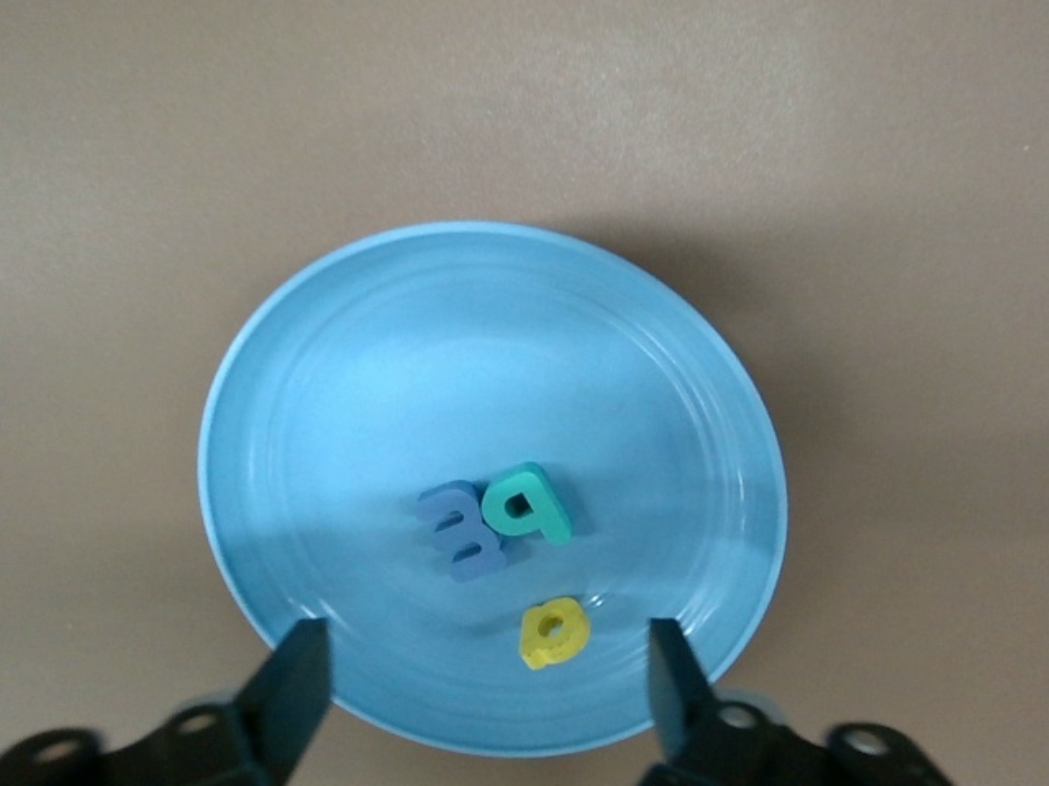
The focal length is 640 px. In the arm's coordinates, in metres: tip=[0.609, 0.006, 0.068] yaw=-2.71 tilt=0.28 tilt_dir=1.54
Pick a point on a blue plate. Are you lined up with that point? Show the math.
Blue plate: pixel (326, 375)
Going straight down, the gripper lands at: (521, 522)
Offset right in the image ≈ -0.066 m
Offset up in the image ≈ 0.049 m
Image right, in the arm's axes = (cos(yaw), sin(yaw)) = (cos(-2.71), sin(-2.71)) = (-0.908, -0.418)
Image up, in the arm's axes = (-sin(yaw), cos(yaw)) = (0.418, -0.908)
Move = offset right × image right + offset up × image up = -0.066 × (-0.908, -0.418) + 0.049 × (0.418, -0.908) = (0.080, -0.017) m
Target = tip + move = (0.609, 0.006) + (0.080, -0.017) = (0.689, -0.011) m
Length of the move = √(0.080² + (-0.017)²) = 0.082 m
Lined up (within 0.02 m)? 0.082 ≥ 0.02, so no
